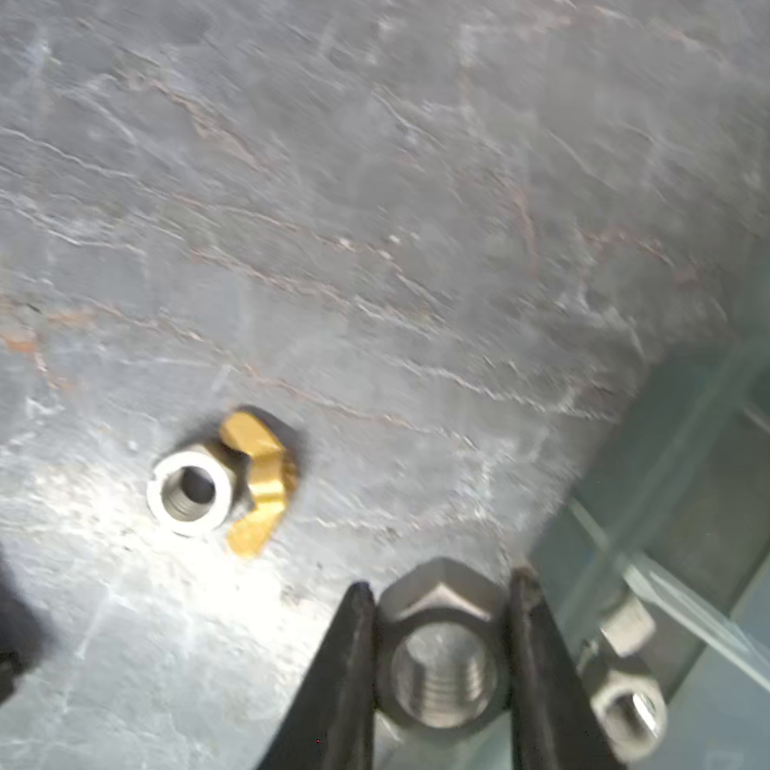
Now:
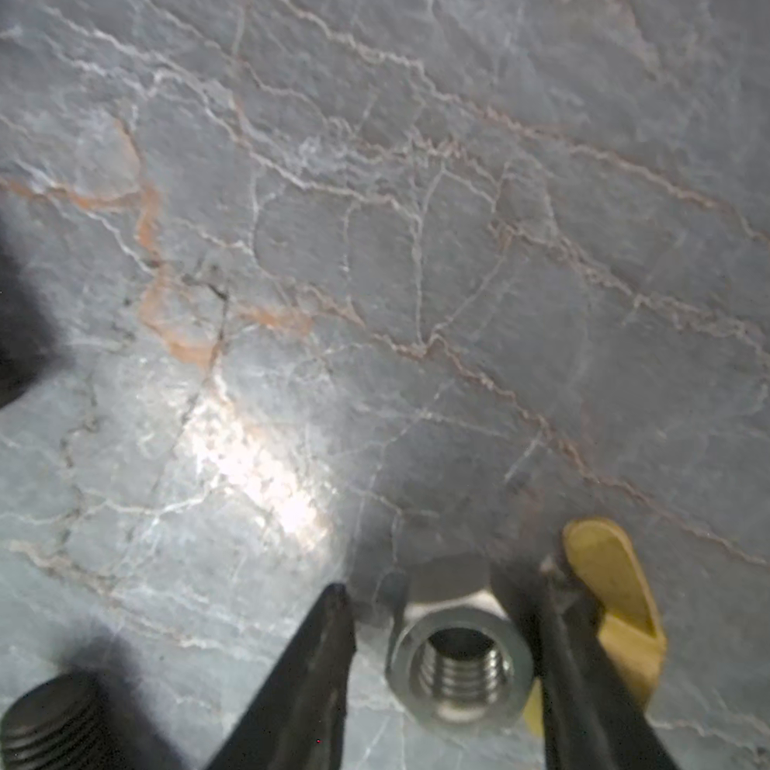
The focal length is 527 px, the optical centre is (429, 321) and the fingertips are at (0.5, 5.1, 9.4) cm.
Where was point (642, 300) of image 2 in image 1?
[271, 280]
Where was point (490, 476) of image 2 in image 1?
[205, 390]
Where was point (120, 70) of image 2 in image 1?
out of view
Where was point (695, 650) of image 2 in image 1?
[338, 473]
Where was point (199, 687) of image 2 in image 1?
[43, 559]
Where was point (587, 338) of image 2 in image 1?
[245, 304]
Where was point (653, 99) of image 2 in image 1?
[257, 180]
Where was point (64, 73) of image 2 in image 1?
out of view
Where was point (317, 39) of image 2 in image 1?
[77, 168]
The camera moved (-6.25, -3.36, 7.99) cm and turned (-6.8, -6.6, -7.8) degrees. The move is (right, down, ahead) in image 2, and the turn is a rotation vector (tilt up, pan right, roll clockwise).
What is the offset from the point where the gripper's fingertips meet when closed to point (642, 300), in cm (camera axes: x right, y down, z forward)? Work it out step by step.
Same point in image 1: (271, 280)
Lens distortion: small
Corrected for the turn = (271, 280) rotated by (6.8, 6.6, 7.8) degrees = (344, 201)
Disparity in x = 344 - 642 = -298 px
Pixels from centre = 344 - 429 = -85 px
Depth = (focal length * move right - pixels from centre * move ahead) / disparity = (527 * (-6.25) - (-85) * 7.99) / (-298) = (-3293.75 - (-679.15)) / (-298) = -2614.6 / (-298) = 8.8 cm
Right of the camera = (x - centre x) * depth / focal length = (642 - 429) * 8.8 / 527 = 3.6 cm
Down from the camera = (y - centre y) * depth / focal length = (300 - 321) * 8.8 / 527 = -0.4 cm
From the fingertips = (right, down, depth) - fingertips = (3.6, -0.4, 8.8) - (0.5, 5.1, 9.4) = (3.1, -5.5, -0.6) cm
Would closing now pinch that exact spot? no
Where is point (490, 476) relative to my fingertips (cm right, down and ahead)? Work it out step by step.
Same point in image 1: (205, 390)
Lens distortion: small
Corrected for the turn = (205, 390) rotated by (6.8, 6.6, 7.8) degrees = (272, 300)
Disparity in x = 272 - 490 = -218 px
Pixels from centre = 272 - 429 = -157 px
Depth = (focal length * move right - pixels from centre * move ahead) / disparity = (527 * (-6.25) - (-157) * 7.99) / (-218) = (-3293.75 - (-1254.43)) / (-218) = -2039.32 / (-218) = 9.4 cm
Right of the camera ≈ 1.1 cm
Down from the camera ≈ 2.6 cm
From the fingertips = (right, down, depth) - fingertips = (1.1, 2.6, 9.4) - (0.5, 5.1, 9.4) = (0.6, -2.5, 0.0) cm
Would closing now pinch that exact spot? no
